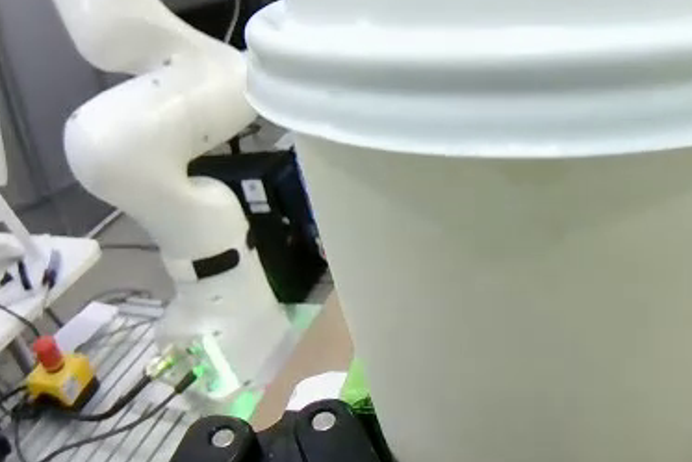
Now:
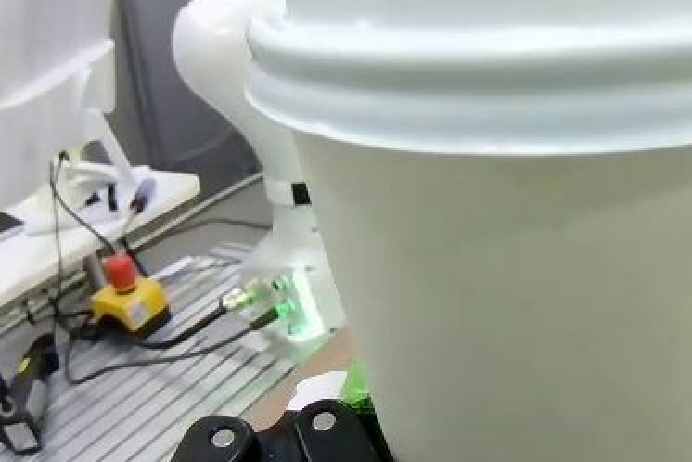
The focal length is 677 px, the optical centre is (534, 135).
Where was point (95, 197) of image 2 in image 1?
[7, 276]
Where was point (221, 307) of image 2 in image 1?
[145, 375]
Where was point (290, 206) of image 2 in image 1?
[191, 281]
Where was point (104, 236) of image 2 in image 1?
[24, 317]
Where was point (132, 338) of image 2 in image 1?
[69, 412]
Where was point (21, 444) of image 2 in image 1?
out of view
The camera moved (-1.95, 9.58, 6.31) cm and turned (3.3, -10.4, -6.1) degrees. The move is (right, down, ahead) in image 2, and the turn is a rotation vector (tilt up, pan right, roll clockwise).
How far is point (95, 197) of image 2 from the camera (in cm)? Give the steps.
Match in image 1: (7, 276)
Lens distortion: too large to triangulate
Depth ≈ 87.2 cm
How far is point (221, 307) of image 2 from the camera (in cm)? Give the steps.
Match in image 1: (145, 375)
Lens distortion: too large to triangulate
Depth ≈ 67.9 cm
